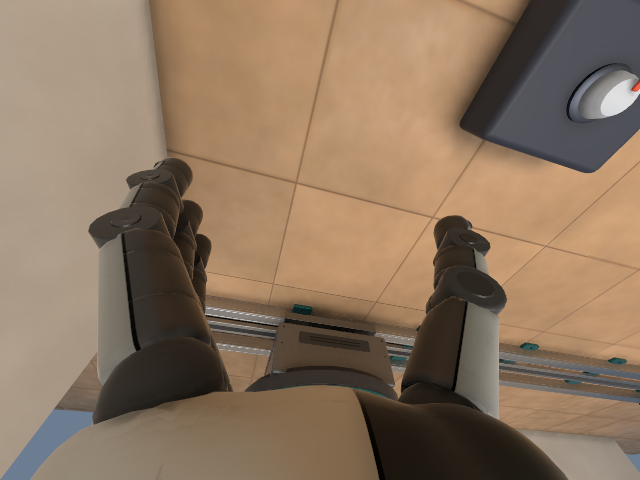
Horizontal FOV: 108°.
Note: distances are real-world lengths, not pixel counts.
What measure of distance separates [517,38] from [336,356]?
69.4 centimetres

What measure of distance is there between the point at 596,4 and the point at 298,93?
0.37 m

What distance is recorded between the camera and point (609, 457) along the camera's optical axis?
1548 millimetres

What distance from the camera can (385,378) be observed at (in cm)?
60.9

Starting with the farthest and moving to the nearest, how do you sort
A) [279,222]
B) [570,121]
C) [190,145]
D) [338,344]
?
1. [338,344]
2. [279,222]
3. [190,145]
4. [570,121]

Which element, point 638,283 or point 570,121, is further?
point 638,283

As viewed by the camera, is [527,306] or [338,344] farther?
[527,306]

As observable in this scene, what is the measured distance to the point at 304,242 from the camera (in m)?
0.58

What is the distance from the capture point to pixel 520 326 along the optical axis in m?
0.81

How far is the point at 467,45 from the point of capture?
1.156 feet

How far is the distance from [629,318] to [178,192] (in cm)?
131.7

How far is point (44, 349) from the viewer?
0.28 meters

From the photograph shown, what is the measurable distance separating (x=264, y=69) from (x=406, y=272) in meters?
0.56

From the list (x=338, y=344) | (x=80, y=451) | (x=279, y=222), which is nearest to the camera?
(x=80, y=451)

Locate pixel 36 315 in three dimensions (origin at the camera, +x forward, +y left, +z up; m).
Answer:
(0.260, 0.313, -0.083)

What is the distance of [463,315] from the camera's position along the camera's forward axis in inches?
2.96

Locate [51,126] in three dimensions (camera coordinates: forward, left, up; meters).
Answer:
(0.233, 0.266, 0.113)

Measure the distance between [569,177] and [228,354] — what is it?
1.13 m

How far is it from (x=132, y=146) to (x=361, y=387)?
0.62 meters

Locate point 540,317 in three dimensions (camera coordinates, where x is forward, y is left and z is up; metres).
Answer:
(0.777, -0.730, -0.256)

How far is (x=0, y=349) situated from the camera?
0.23 meters

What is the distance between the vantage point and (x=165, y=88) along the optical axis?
0.38 meters

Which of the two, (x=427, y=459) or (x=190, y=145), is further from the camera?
(x=190, y=145)
